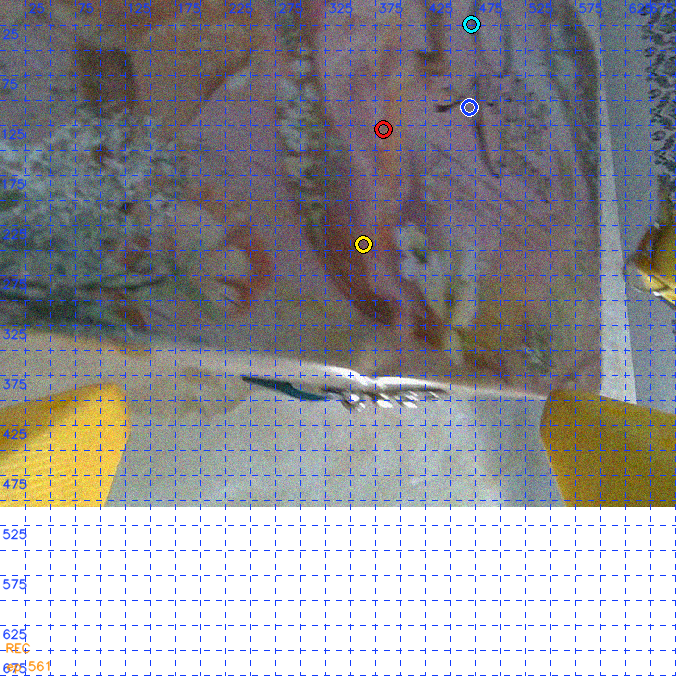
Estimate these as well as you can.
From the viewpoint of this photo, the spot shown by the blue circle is 117 millimeters away.
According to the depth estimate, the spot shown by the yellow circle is 82 millimeters from the camera.
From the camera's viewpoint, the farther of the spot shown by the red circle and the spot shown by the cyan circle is the spot shown by the cyan circle.
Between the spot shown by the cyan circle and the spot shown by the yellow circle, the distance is 85 millimeters.
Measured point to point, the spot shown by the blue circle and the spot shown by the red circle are 42 millimeters apart.
